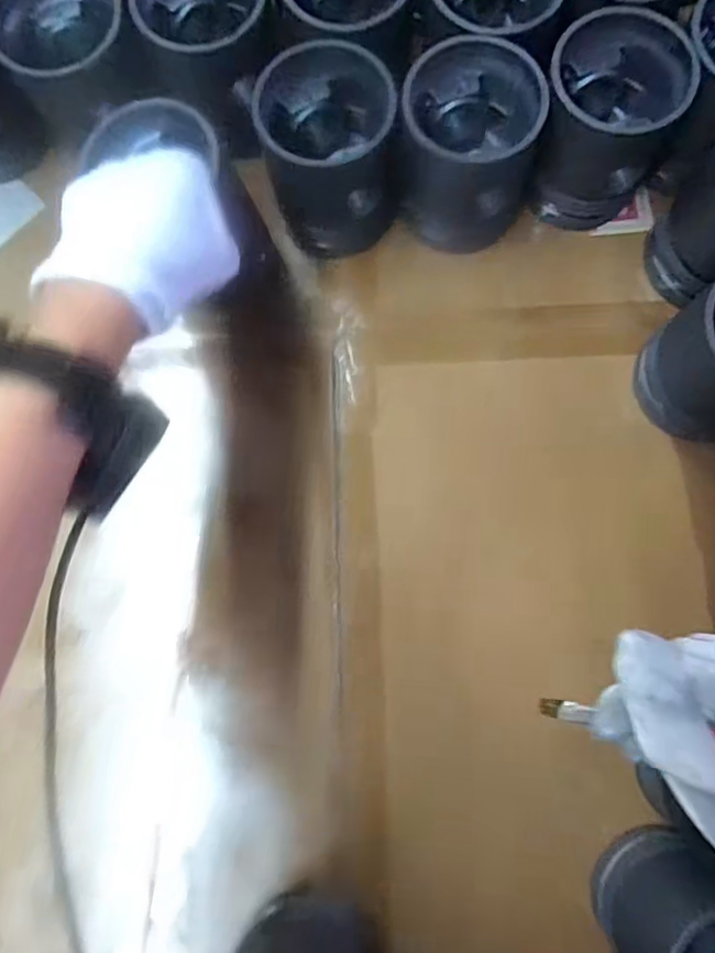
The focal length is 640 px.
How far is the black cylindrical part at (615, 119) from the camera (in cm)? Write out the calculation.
Edge pixels: (625, 7), (594, 229)
Physical span ≈ 15.8 cm
Span in pixels = sqrt((625 - 594)^2 + (229 - 7)^2) = 224 px
Depth = focal length * physical span / span in pixels = 640 * 15.8 / 224 = 45.1 cm
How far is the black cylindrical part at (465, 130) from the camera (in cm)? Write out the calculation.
Edge pixels: (470, 35), (470, 253)
Physical span ≈ 15.6 cm
Span in pixels = 253 - 35 = 218 px
Depth = focal length * physical span / span in pixels = 640 * 15.6 / 218 = 45.8 cm
